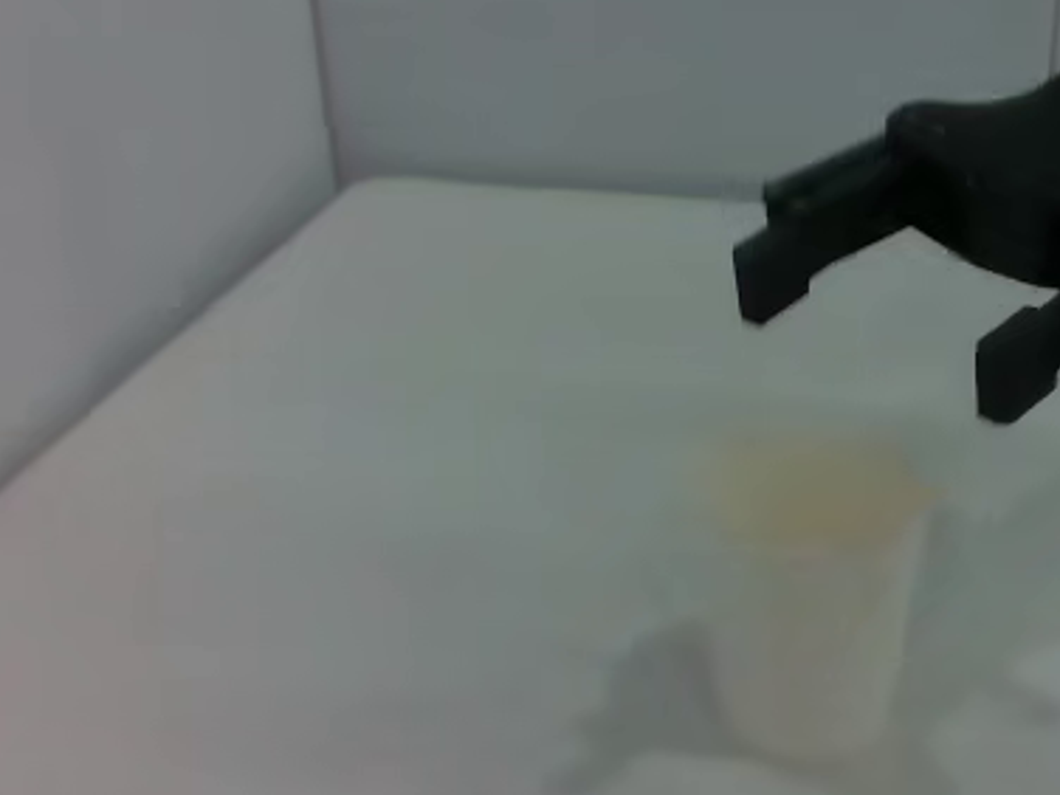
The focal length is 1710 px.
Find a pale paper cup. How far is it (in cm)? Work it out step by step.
Location: (807, 604)
Opposite edges: (821, 435), (821, 762)
Size in pixels = 762 − 435 = 327 px
Real size ≈ 9.6 cm
Depth = focal length × real size ÷ size in pixels = 1710 × 9.6 ÷ 327 = 50.2 cm
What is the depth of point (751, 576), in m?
0.461
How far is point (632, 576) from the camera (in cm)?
59.3
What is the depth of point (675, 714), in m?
0.524
